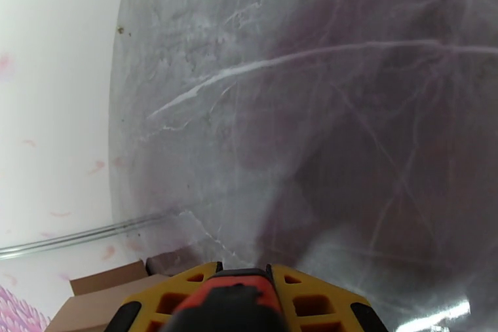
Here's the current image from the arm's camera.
**Question:** Does the box at (92, 317) lie closer than 33 centimetres to the tips of the claw?
Options: No | Yes
**Answer:** Yes

